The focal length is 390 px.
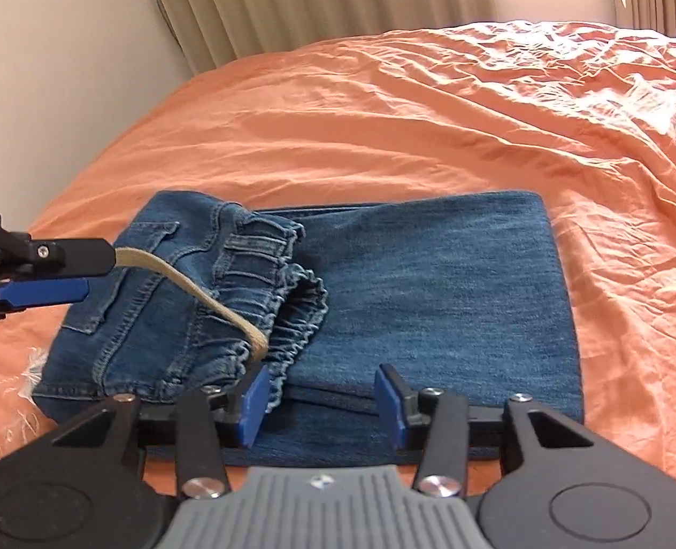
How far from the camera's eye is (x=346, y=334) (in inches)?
10.95

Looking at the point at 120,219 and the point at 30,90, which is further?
the point at 30,90

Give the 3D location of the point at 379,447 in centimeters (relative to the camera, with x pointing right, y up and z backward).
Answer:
(2.4, -9.7, -21.2)

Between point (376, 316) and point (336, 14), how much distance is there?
151.9 cm

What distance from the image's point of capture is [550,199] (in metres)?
0.327

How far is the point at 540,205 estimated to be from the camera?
0.319 metres

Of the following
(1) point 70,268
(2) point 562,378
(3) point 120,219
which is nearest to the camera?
(1) point 70,268

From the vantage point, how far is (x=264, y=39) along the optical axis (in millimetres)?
1519

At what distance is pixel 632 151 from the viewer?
33.1 centimetres

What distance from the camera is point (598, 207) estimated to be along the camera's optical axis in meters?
0.299

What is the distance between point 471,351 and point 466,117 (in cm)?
33.4

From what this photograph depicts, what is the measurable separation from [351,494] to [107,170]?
80.4 centimetres

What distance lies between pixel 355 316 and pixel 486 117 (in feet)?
1.041

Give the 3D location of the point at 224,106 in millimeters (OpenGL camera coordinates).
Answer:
(-225, 337, -739)

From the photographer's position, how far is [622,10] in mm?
1027

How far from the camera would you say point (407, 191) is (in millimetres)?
388

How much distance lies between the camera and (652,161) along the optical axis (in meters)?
0.311

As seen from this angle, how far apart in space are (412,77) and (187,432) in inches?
26.36

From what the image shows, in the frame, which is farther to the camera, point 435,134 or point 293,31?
point 293,31

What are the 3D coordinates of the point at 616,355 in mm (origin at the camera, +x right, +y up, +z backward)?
(178, -51, -209)

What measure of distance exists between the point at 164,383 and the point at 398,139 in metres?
0.359

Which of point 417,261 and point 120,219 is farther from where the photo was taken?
point 120,219

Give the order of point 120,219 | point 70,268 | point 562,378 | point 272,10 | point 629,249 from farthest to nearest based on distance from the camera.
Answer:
1. point 272,10
2. point 120,219
3. point 629,249
4. point 562,378
5. point 70,268
